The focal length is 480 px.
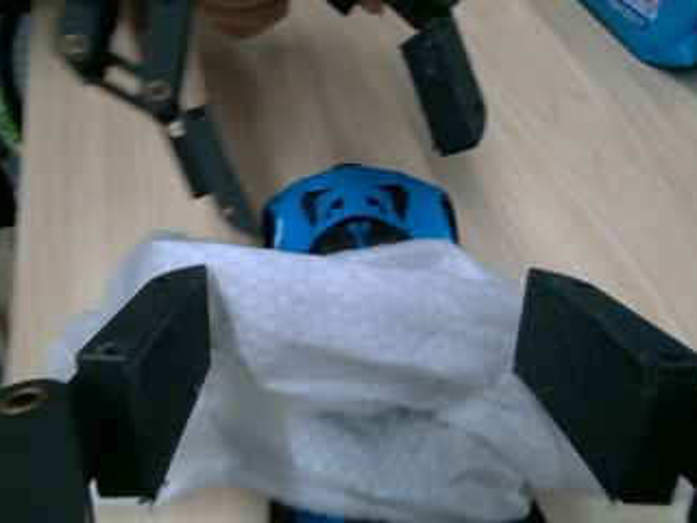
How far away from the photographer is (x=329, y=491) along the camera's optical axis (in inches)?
4.08

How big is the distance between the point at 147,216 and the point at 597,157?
0.191m

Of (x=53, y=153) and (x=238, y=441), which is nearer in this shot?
(x=238, y=441)

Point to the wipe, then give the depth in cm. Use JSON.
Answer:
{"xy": [358, 360], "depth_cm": 9.6}

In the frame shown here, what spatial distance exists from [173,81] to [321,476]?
10.5 cm

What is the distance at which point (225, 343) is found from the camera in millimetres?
98

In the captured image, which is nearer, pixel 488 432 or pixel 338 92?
pixel 488 432

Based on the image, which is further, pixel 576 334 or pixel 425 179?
pixel 425 179

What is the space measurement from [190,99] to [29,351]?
0.134m

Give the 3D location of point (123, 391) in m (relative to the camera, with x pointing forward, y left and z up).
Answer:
(0.061, 0.030, -0.017)

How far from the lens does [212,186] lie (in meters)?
0.129

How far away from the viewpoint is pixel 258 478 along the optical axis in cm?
11.2

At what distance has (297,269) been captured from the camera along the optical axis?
96 mm

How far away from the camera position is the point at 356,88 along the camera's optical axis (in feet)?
0.750

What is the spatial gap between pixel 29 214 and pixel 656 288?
247 millimetres

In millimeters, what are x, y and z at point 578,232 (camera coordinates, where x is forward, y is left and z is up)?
(189, -88, 11)

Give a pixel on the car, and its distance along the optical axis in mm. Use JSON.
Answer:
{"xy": [358, 205], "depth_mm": 164}

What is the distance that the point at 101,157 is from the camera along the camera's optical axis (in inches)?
8.09

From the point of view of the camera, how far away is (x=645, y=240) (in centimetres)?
18.7
